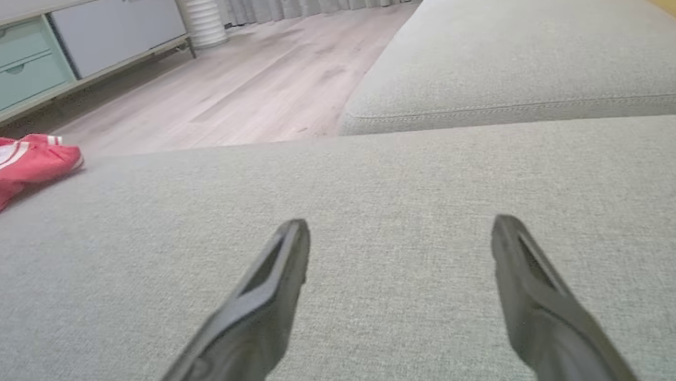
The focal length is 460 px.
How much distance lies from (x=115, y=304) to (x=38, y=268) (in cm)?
10.8

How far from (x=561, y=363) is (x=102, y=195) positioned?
1.542 feet

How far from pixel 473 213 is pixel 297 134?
1.322m

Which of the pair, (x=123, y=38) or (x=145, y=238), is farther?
(x=123, y=38)

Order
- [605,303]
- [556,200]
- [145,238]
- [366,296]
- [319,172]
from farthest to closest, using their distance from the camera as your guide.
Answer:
[319,172] → [145,238] → [556,200] → [366,296] → [605,303]

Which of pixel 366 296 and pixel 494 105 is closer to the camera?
pixel 366 296

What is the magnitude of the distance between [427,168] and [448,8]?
792 mm

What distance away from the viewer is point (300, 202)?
34.5 cm

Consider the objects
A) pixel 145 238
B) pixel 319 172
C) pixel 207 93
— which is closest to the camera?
pixel 145 238

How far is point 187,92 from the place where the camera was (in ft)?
7.846

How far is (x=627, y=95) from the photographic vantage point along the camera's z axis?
50.6 centimetres

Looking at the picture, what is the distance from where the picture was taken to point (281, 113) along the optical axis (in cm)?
179.3

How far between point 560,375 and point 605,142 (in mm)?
331

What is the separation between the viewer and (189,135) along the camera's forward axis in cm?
179.7

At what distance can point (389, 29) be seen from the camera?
279.4 cm

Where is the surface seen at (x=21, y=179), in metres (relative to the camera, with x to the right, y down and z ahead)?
(-0.325, -0.011, 0.505)

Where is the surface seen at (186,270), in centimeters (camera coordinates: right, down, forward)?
(-9.6, 5.1, 30.3)

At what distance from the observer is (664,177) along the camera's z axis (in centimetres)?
27.4

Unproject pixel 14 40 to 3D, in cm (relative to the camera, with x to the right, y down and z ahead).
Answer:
(-137.3, -64.1, 207.7)

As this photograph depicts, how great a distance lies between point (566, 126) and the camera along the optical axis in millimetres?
390

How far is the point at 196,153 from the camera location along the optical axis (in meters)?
0.531

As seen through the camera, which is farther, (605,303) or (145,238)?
(145,238)

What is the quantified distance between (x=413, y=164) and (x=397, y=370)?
0.197 m
